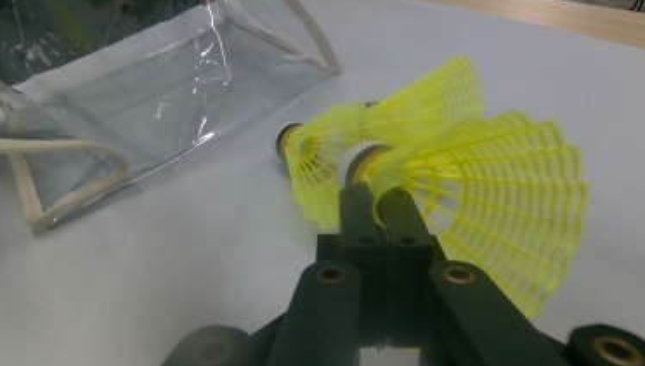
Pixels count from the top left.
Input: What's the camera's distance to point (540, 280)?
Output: 13.5cm.
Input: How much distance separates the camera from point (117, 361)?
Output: 17.5cm, roughly.
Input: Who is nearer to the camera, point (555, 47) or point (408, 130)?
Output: Pretty sure it's point (408, 130).
